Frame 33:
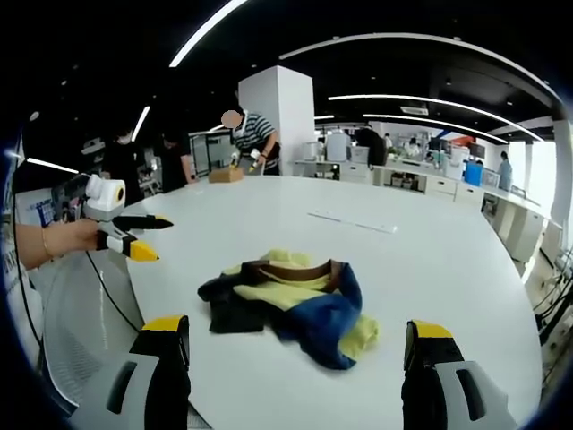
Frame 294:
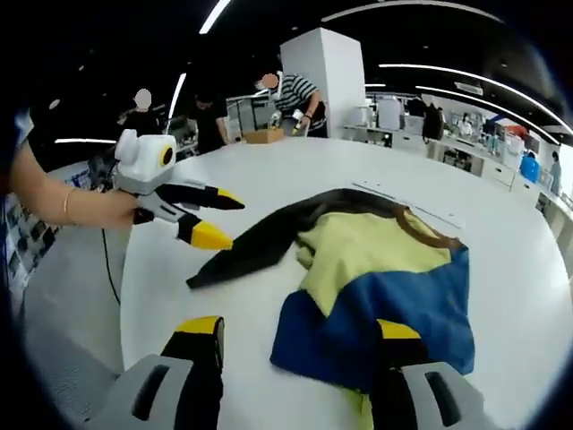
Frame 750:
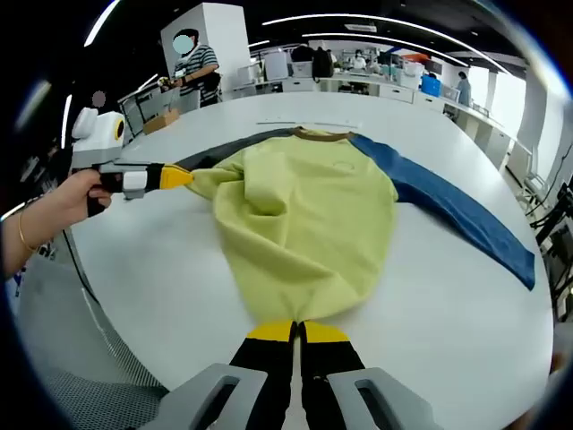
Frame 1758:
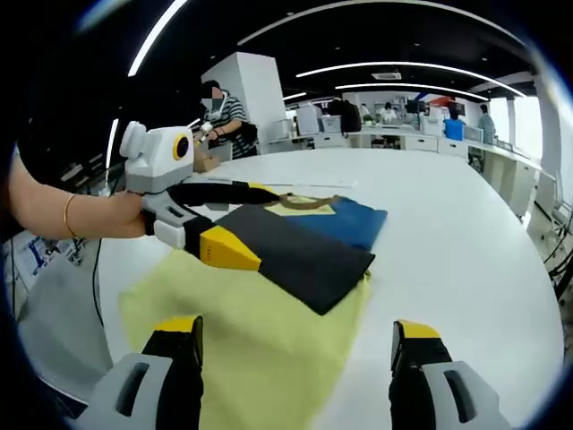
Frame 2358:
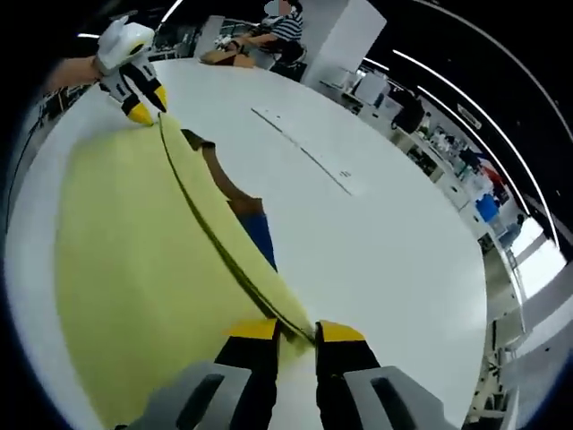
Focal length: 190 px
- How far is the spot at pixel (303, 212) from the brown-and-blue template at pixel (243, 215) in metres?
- 0.07m
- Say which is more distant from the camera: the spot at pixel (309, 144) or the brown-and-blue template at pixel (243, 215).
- the spot at pixel (309, 144)
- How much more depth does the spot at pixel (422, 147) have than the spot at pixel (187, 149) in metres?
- 1.44m
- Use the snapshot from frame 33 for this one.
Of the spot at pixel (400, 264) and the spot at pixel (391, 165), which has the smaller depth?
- the spot at pixel (400, 264)
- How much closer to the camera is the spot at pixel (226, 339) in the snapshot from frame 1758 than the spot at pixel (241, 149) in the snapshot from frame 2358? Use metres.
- 0.08m
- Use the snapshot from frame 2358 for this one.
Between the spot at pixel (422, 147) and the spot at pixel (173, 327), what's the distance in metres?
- 2.38m
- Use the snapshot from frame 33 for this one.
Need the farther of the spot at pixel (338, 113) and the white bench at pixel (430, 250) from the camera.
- the spot at pixel (338, 113)
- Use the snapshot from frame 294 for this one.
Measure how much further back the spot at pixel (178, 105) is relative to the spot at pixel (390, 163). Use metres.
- 3.16m
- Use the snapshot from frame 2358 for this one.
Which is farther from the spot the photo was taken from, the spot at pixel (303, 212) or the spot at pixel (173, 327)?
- the spot at pixel (303, 212)
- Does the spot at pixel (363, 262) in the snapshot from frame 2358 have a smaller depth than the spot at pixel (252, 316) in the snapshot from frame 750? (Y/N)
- N
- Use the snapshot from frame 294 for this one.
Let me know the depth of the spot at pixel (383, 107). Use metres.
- 1.78m
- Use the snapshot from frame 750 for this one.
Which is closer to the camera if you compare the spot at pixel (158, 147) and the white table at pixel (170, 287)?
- the white table at pixel (170, 287)
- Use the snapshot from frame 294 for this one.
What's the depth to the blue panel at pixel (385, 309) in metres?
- 0.14m
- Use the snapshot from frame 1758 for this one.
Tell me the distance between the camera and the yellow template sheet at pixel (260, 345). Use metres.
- 0.15m
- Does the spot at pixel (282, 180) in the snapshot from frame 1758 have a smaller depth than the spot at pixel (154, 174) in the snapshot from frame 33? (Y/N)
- Y
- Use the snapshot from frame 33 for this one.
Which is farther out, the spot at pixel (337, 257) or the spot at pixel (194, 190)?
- the spot at pixel (194, 190)
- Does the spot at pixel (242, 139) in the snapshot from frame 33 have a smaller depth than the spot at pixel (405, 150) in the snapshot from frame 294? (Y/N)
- Y
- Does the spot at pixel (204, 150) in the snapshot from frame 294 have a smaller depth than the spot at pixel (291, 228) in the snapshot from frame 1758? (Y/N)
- N
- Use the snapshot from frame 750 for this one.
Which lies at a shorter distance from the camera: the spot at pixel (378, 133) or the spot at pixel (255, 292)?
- the spot at pixel (255, 292)
